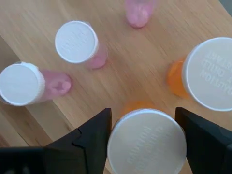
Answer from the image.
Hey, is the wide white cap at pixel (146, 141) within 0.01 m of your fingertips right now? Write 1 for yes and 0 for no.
0

